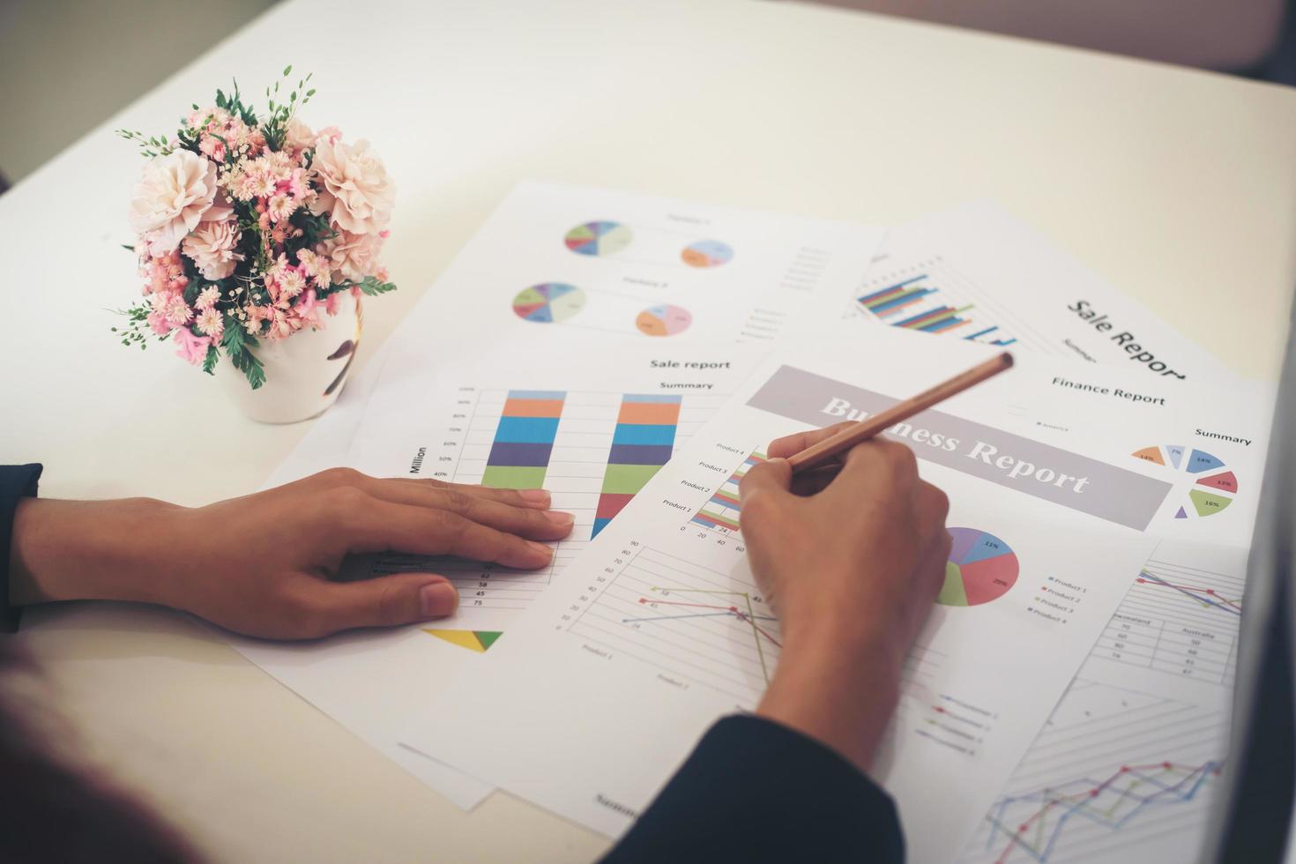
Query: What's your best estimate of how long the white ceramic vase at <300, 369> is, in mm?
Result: About 88 mm
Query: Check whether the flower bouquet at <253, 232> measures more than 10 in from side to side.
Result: No
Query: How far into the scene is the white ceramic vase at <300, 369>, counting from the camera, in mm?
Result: About 753 mm
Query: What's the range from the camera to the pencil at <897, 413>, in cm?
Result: About 64.0 cm
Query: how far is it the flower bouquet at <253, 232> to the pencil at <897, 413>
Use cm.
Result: About 35.4 cm
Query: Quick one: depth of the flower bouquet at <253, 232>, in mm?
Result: About 702 mm
